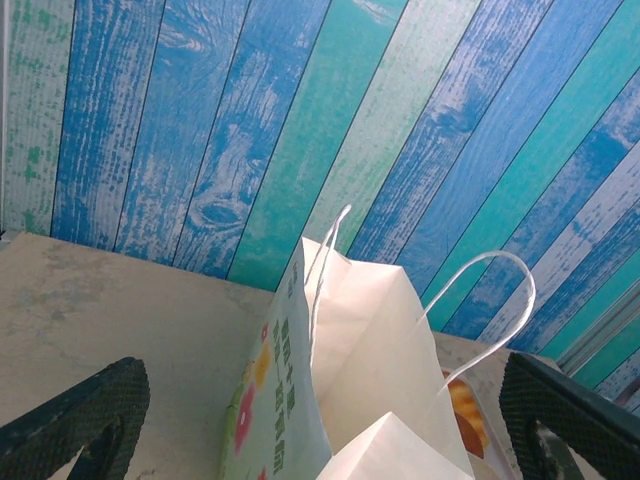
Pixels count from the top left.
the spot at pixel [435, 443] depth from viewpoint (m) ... 0.256
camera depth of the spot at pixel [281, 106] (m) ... 0.566
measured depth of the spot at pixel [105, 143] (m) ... 0.557
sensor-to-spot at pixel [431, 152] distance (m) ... 0.633
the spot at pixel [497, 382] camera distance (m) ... 0.761
